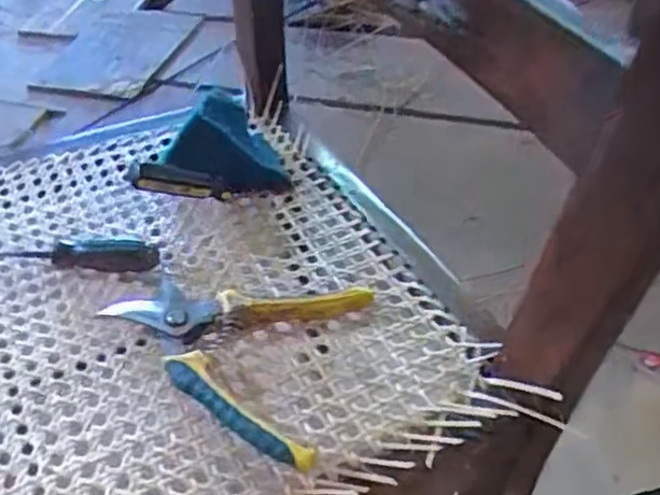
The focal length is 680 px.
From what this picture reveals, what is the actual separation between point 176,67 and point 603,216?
135.2cm

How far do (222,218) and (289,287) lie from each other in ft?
0.307

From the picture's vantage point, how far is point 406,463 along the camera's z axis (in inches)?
15.92

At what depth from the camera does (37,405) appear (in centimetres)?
43.9

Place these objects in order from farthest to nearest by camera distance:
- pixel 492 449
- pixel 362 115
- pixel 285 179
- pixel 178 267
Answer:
pixel 362 115 > pixel 285 179 > pixel 178 267 > pixel 492 449

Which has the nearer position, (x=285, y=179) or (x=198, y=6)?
(x=285, y=179)

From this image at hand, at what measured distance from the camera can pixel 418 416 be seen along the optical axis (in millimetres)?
425

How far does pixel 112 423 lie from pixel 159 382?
0.127 ft

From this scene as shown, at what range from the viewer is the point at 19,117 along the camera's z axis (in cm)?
162.1

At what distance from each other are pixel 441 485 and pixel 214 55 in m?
1.273

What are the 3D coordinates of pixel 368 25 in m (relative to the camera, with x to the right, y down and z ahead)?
(0.082, -0.474, 1.469)

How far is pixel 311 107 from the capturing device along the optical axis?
139.1cm

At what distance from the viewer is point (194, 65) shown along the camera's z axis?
1507 mm

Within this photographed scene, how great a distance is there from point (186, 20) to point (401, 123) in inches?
29.55

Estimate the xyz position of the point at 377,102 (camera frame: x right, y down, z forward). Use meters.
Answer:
(0.097, -0.298, 1.419)

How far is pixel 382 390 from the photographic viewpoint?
1.442 ft

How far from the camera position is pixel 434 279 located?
49.1cm

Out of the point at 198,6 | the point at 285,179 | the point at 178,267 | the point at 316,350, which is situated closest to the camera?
the point at 316,350

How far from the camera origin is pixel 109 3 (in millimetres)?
1837

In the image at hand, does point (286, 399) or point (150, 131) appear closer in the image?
point (286, 399)

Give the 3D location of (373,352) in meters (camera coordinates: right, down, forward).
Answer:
(0.029, 0.070, 0.459)

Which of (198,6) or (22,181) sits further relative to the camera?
(198,6)

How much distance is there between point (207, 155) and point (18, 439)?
0.867 feet
